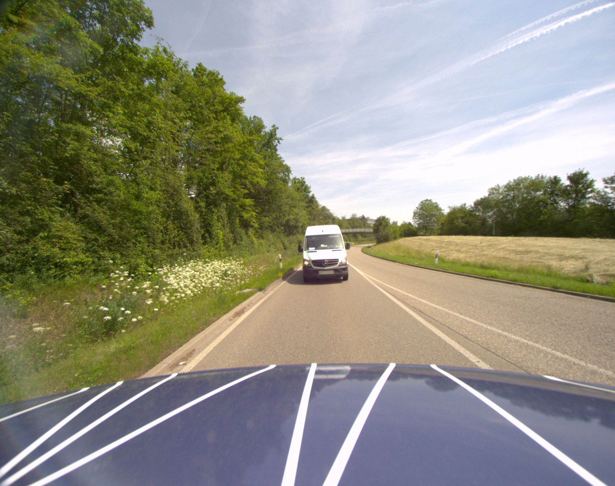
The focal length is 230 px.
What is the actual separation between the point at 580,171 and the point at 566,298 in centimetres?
4723

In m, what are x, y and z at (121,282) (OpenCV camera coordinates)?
(-4.84, 1.03, 6.20)

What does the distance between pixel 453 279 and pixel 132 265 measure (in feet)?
40.7

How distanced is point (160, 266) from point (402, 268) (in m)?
13.3

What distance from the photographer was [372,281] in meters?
10.3

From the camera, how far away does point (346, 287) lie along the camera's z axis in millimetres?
9160

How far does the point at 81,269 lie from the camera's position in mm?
6364

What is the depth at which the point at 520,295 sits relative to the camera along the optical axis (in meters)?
7.05

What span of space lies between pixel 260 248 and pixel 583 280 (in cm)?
1948

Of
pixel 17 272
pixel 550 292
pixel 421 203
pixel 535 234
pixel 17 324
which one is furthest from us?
pixel 421 203

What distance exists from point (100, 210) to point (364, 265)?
1472 centimetres

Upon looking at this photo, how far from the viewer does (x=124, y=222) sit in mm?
7738

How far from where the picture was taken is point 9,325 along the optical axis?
4.50m

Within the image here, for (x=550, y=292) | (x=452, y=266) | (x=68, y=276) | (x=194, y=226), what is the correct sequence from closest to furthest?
(x=68, y=276) → (x=550, y=292) → (x=194, y=226) → (x=452, y=266)

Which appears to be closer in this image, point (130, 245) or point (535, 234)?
point (130, 245)

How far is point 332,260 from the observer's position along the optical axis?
9.77m

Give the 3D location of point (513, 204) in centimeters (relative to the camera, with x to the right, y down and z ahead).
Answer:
(3985, -731, 4370)

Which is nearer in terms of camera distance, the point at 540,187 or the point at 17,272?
the point at 17,272

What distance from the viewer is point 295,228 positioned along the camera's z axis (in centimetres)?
4257

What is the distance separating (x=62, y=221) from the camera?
21.9ft

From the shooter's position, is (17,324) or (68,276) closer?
(17,324)

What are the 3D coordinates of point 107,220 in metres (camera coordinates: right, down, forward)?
(-6.33, -0.72, 7.59)

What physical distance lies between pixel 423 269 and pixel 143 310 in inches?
536
